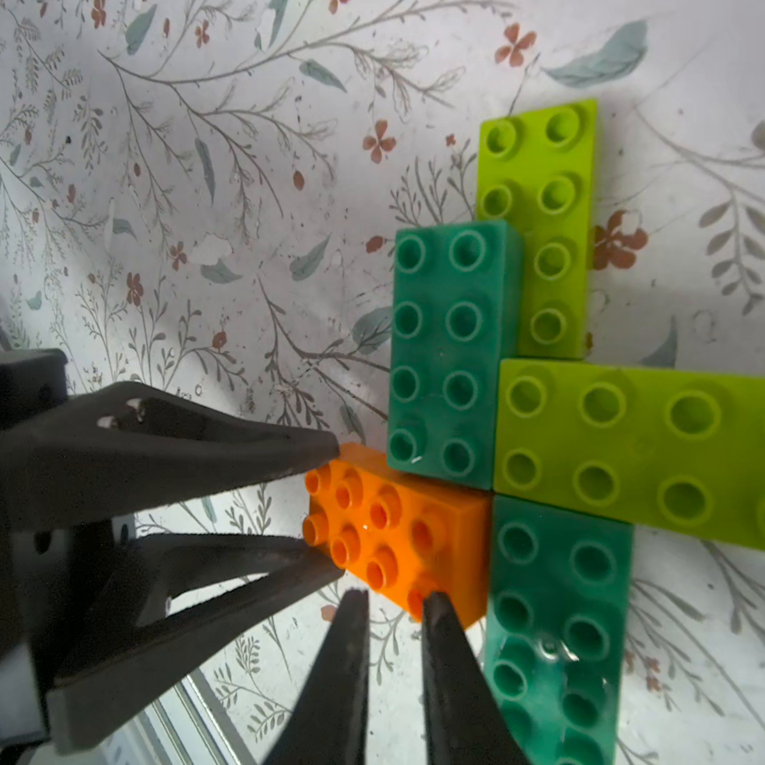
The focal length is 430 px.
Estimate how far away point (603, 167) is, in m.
0.13
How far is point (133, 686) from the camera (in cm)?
11.1
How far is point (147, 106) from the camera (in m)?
0.24
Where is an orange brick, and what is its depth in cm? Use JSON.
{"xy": [402, 530], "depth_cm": 12.0}
